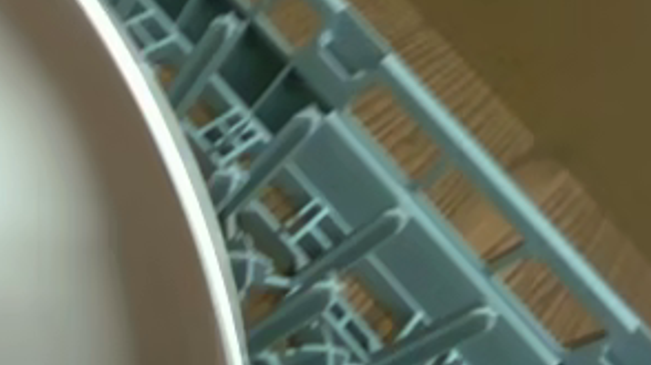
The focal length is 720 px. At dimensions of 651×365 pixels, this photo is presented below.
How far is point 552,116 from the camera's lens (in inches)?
21.62

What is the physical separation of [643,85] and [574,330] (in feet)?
0.734

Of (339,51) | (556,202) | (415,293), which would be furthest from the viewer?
(556,202)

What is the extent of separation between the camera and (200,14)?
37.2cm

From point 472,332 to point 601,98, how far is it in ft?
0.820

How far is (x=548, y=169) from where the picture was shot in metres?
0.548

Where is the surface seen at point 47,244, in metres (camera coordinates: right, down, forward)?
(-0.049, 0.011, 0.123)

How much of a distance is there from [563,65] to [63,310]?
18.49 inches

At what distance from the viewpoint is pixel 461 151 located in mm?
329

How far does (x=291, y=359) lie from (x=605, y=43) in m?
0.327

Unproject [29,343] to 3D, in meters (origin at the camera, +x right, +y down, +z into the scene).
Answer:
(-0.055, 0.030, 0.128)

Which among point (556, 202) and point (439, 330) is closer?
point (439, 330)

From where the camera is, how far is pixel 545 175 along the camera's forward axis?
1.782ft

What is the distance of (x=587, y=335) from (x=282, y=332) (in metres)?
0.143

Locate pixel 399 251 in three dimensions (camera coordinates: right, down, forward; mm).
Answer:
(36, 34, 366)

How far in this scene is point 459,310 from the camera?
356 millimetres

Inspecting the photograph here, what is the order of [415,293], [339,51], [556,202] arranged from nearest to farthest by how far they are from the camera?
[339,51] < [415,293] < [556,202]

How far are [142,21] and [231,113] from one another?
0.227 ft

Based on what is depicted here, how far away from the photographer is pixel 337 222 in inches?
14.77

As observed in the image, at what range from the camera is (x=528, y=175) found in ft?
1.742

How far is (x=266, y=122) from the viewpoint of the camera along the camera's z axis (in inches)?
14.98
